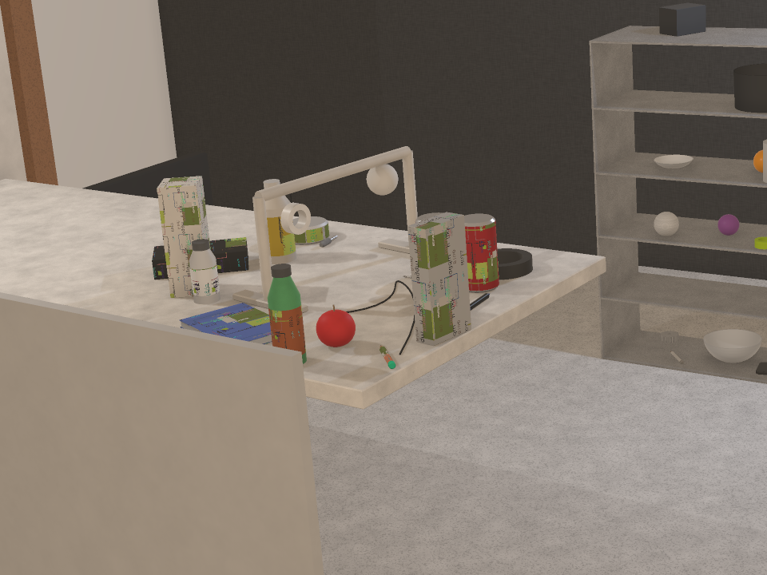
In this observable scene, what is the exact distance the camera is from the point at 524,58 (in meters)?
5.159

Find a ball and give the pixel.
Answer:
[382, 180]

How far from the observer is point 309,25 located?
5.621 metres

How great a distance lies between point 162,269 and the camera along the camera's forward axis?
9.257 feet

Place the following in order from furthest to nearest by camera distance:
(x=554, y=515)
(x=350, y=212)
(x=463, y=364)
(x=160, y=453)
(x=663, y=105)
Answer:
1. (x=350, y=212)
2. (x=463, y=364)
3. (x=663, y=105)
4. (x=554, y=515)
5. (x=160, y=453)

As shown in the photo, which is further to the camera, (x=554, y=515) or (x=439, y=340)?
(x=554, y=515)

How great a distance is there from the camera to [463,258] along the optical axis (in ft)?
7.859

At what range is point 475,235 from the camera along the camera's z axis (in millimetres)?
2573

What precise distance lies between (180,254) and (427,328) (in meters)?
0.534

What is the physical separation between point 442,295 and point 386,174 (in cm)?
43.9

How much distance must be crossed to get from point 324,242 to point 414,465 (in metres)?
1.002

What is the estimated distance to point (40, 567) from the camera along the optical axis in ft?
8.474

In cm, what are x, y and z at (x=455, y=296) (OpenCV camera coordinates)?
(11.0, 1.4, 239.5)

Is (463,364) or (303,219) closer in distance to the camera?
(303,219)

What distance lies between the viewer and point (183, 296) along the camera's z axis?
2.712 meters

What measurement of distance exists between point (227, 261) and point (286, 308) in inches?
21.32

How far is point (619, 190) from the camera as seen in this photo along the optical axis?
14.188ft

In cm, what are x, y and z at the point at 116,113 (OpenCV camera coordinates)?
(-101.3, -66.1, 588.1)
